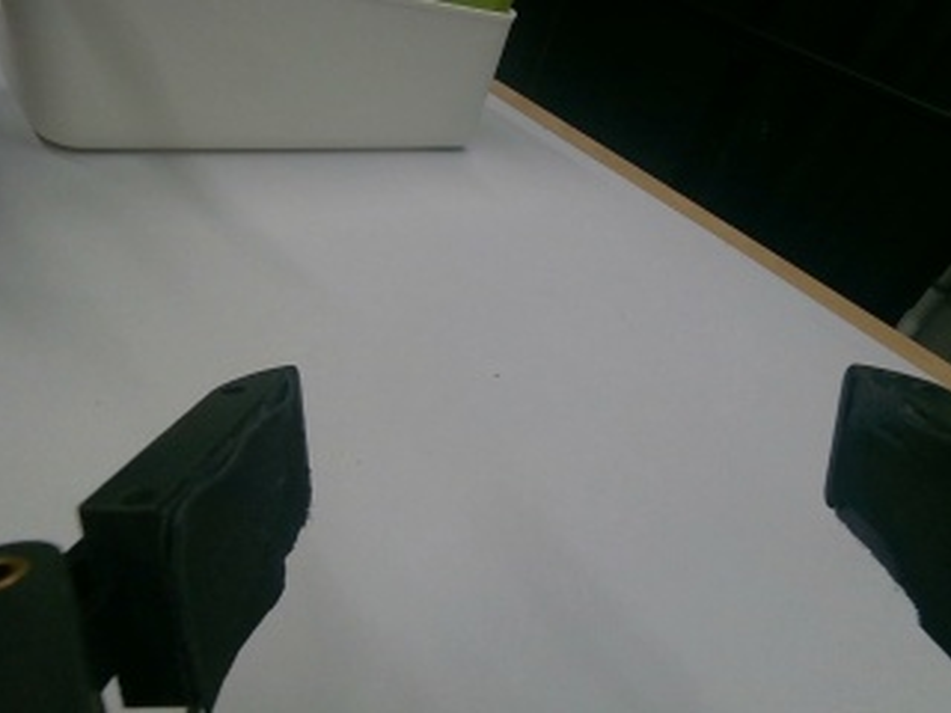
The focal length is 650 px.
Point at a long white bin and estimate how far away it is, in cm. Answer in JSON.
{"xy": [138, 72], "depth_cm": 30.5}
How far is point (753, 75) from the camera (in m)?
1.420
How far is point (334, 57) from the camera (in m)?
0.357
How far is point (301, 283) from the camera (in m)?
0.285
